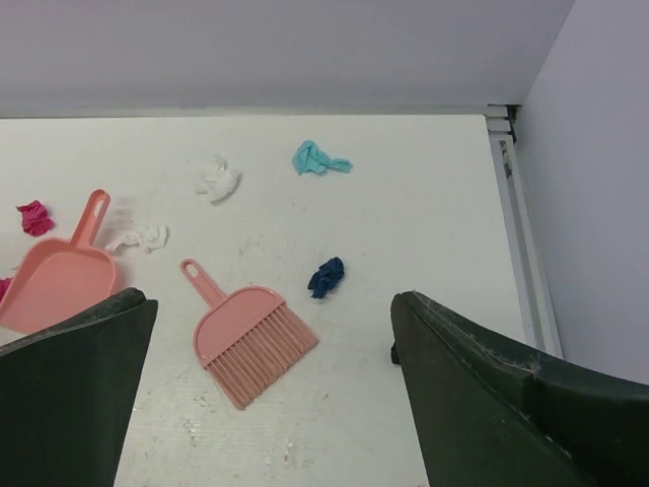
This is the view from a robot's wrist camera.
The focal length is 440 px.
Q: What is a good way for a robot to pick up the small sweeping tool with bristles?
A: Grip it by the handle
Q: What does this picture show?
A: A gripper's two dark fingers are above a white surface with a pink dustpan, a pink brush and several small crumpled scraps in different colours.
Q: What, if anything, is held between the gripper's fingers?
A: The gripper isn't holding anything.
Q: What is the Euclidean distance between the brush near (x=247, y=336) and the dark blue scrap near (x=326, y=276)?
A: The distance from the brush near (x=247, y=336) to the dark blue scrap near (x=326, y=276) is 11.6 cm.
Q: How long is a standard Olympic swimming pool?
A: A standard Olympic swimming pool is 50 metres long.
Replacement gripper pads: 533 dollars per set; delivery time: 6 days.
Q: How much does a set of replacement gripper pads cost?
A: A set of replacement gripper pads costs 533 dollars.
